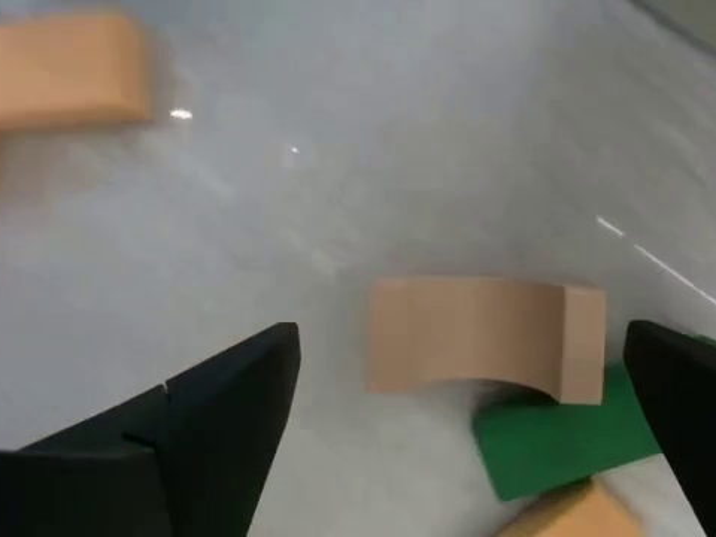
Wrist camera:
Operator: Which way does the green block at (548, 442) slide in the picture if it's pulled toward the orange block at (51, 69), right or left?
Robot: left
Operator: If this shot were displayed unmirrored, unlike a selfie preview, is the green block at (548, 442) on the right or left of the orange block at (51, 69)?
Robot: right
